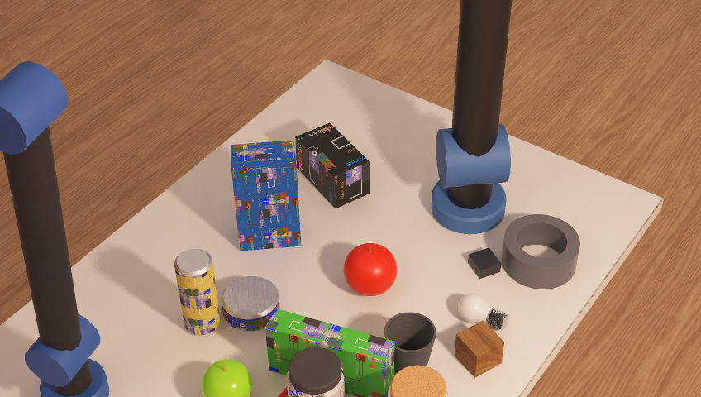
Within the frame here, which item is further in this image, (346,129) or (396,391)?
(346,129)

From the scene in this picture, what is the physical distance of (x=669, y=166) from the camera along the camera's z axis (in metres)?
2.820

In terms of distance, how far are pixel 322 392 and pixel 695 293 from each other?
1.377 meters

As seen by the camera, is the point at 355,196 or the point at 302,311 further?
the point at 355,196

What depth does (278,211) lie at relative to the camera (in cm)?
167.3

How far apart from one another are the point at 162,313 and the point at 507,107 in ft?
5.278

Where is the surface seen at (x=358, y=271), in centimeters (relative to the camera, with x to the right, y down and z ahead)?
(1.2, 10.7, 160.5)

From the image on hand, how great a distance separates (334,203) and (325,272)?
0.476ft

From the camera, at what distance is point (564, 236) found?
1.680 metres

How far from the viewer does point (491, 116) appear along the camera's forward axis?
1617 millimetres

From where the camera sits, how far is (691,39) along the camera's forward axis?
127.48 inches

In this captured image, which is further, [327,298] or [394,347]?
[327,298]

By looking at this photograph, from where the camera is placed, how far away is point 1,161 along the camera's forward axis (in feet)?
9.373

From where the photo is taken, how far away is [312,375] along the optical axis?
1401mm

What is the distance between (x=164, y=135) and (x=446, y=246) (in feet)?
4.560

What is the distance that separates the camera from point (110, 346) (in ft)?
5.195

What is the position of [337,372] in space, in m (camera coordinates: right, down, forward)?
(-0.016, 0.223, 1.404)
